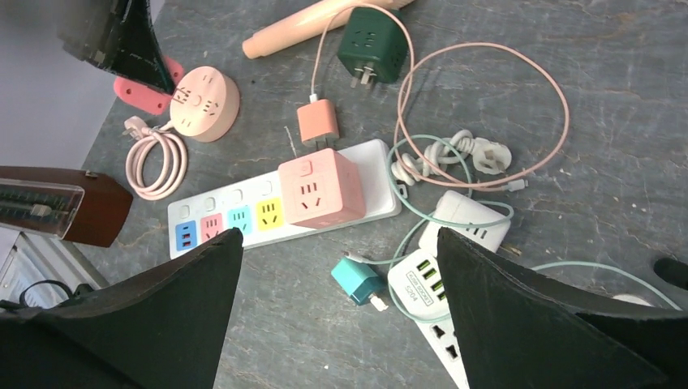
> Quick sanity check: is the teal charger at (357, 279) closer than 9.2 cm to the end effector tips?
No
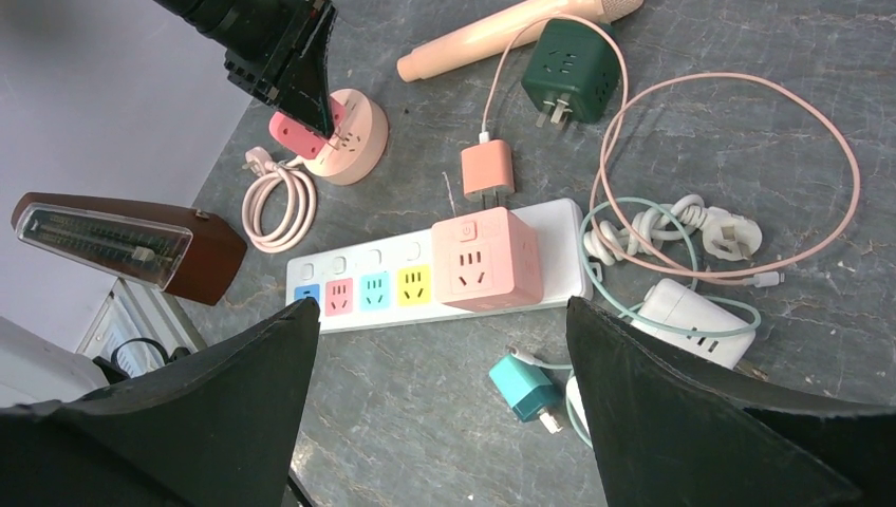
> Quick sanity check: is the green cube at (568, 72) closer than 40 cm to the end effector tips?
Yes
